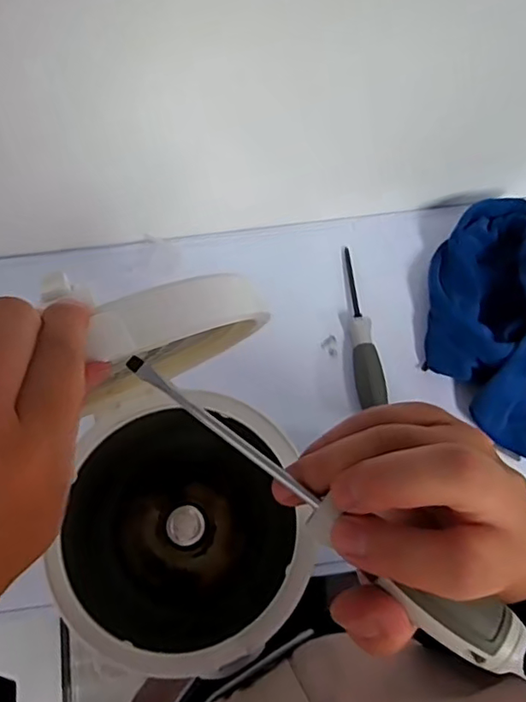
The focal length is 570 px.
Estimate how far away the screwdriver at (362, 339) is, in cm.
65.3
